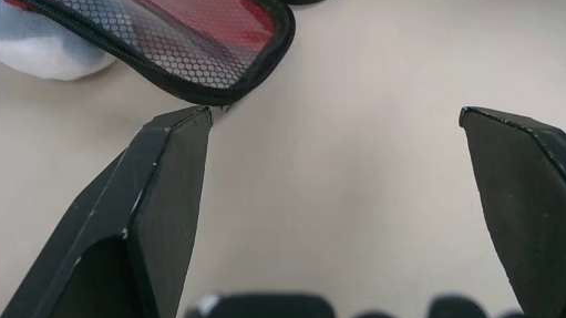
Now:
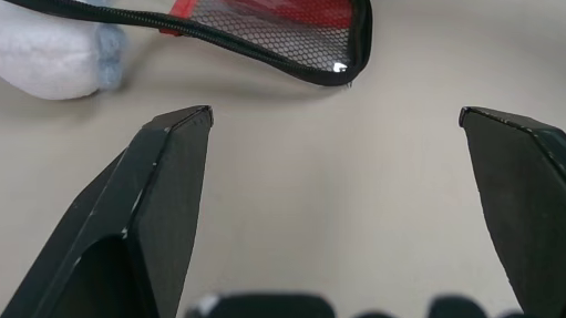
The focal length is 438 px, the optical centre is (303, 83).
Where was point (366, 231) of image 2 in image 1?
[331, 276]
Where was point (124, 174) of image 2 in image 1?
on the gripper
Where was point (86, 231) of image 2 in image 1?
on the gripper
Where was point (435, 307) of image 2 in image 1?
on the gripper
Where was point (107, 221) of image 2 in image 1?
on the gripper
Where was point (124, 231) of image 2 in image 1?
on the gripper
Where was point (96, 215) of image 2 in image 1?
on the gripper
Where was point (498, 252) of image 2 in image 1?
on the gripper
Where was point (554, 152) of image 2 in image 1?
on the gripper
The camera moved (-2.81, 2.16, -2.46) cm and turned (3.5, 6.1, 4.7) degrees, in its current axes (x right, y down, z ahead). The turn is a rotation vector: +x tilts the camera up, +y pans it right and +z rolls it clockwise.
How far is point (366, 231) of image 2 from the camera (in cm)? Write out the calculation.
Match in image 1: (331, 276)
Lens distortion: small
With the camera's turn undone = (331, 276) rotated by (-3.5, -6.1, -4.7) degrees = (302, 307)
Parallax in y = 307 − 231 = 76 px
Pixels from centre = 307 − 83 = 224 px
Depth = (focal length × move down − pixels from centre × move ahead) ÷ parallax = (438 × 2.16 − 224 × (-2.46)) ÷ 76 = (946.08 − (-551.04)) ÷ 76 = 1497.12 ÷ 76 = 19.7 cm
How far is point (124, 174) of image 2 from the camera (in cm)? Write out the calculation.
Match in image 1: it moves with the camera, so can't triangulate
Estimated depth ≈ 6.7 cm
